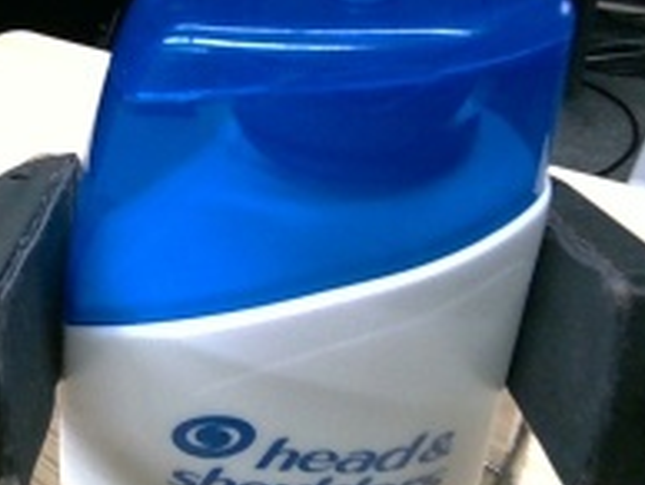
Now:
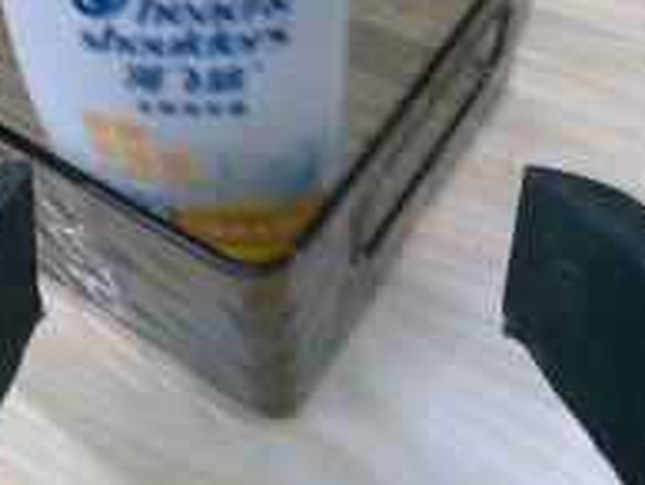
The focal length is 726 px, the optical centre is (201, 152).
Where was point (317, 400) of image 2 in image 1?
out of view
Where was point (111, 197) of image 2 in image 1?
out of view
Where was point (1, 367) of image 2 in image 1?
on the gripper
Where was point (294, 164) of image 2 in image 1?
out of view
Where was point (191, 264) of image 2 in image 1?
out of view
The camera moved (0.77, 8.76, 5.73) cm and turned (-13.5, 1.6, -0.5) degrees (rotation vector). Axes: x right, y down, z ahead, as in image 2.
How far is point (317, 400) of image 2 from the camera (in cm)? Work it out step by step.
Same point in image 1: out of view, so can't triangulate
Depth by eye ~ 19.0 cm
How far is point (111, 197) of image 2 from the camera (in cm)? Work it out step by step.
Same point in image 1: out of view, so can't triangulate
Depth by eye ~ 14.2 cm
